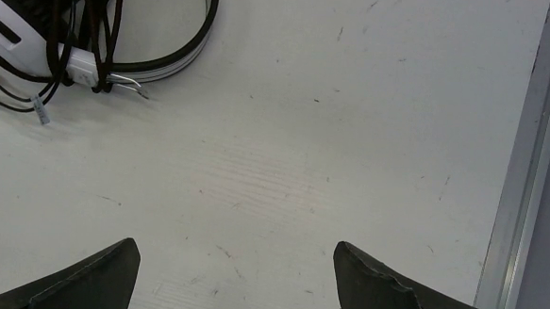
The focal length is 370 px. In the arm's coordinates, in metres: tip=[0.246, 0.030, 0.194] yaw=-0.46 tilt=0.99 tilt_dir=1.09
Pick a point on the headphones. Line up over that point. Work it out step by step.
Headphones: pixel (62, 24)
Where the gripper would land: (236, 247)
Offset right in the picture ~ -0.129 m
Offset up in the picture ~ 0.161 m
Picture right, in the arm's axes = (cos(yaw), sin(yaw)) = (cos(-0.46), sin(-0.46)) = (0.896, -0.444)
Picture up, in the arm's axes = (-sin(yaw), cos(yaw)) = (0.444, 0.896)
Move = offset right * picture right + offset up * picture up = -0.129 * (0.896, -0.444) + 0.161 * (0.444, 0.896) = (-0.044, 0.202) m
New position = tip + move = (0.246, 0.030) + (-0.044, 0.202) = (0.202, 0.232) m
Distance to move = sqrt((-0.044)**2 + 0.202**2) = 0.207 m
Lined up to begin with (within 0.02 m)? 0.207 >= 0.02, so no
